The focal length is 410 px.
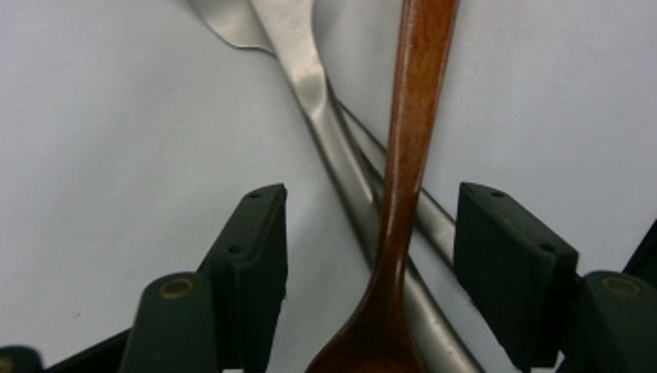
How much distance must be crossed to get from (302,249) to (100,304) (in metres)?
0.066

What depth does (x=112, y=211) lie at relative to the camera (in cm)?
13.1

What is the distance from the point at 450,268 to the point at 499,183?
3.1 centimetres

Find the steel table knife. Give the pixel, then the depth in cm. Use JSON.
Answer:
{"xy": [302, 44], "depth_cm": 11.9}

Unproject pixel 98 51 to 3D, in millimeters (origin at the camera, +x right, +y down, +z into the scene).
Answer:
(-73, -43, 132)

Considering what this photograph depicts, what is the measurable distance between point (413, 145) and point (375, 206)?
2.8 cm

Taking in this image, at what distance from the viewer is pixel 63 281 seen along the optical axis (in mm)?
131

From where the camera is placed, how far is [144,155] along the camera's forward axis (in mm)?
131

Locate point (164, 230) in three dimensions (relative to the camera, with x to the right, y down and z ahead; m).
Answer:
(-0.052, 0.014, 0.130)

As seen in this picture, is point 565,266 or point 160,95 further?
point 160,95

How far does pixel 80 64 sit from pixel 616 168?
0.573 feet

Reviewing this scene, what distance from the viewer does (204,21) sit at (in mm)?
131

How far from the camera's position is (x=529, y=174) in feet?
0.419

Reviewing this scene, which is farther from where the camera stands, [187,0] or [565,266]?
[187,0]

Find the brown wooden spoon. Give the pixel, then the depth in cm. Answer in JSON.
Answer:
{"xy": [401, 196], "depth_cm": 10.4}

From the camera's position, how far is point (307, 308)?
0.423 feet

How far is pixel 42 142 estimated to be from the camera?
13.2 centimetres

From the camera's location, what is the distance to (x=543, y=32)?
0.421 ft
